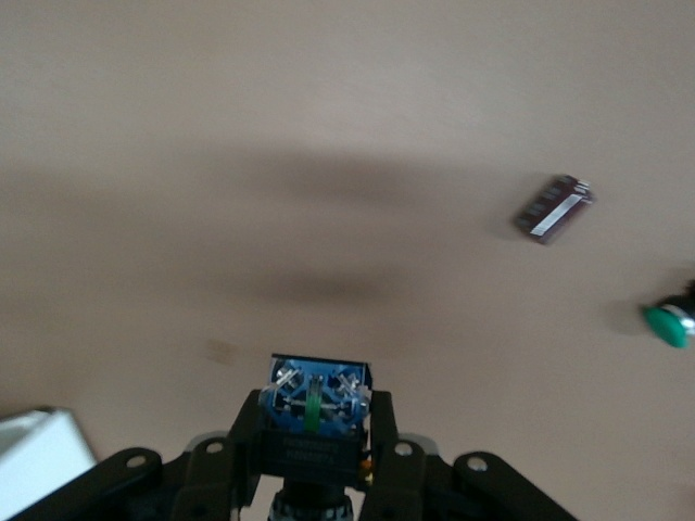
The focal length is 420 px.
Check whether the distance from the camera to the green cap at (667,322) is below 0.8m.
yes

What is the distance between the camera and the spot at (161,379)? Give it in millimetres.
411mm or so.

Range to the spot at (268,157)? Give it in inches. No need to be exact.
Roughly 14in from the viewpoint.

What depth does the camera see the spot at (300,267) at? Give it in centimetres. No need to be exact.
About 37cm.

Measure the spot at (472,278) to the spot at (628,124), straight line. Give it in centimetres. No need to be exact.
Roughly 17cm.

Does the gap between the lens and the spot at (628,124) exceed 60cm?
no

